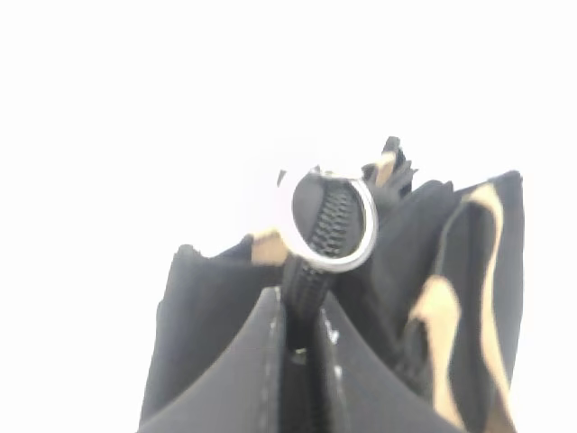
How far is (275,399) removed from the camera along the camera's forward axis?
0.072 metres

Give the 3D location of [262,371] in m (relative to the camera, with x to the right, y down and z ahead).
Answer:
(-0.005, 0.030, 0.079)

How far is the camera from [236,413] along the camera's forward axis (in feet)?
0.214

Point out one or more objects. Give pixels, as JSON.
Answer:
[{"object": "silver ring", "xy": [326, 223]}]

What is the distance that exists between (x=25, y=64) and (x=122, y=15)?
0.355 ft

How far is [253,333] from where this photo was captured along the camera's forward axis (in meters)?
0.092

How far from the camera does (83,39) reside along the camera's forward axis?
45.6cm

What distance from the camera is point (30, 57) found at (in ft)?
1.413

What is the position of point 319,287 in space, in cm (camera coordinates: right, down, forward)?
(0.6, 1.9, 10.1)

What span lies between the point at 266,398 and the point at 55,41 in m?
0.474

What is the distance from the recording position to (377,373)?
0.078 m

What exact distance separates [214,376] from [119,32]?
1.585 ft

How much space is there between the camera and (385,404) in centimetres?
6.9

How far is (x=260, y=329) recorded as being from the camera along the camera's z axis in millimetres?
94
